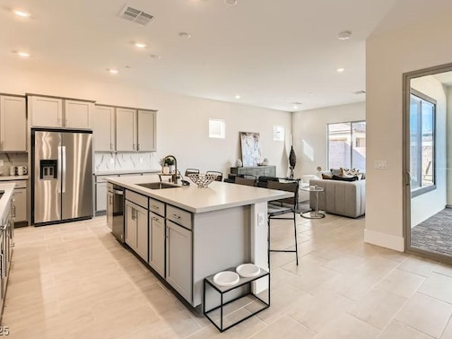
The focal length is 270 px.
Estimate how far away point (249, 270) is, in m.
2.277
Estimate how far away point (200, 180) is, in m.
3.211
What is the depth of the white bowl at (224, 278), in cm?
216.0
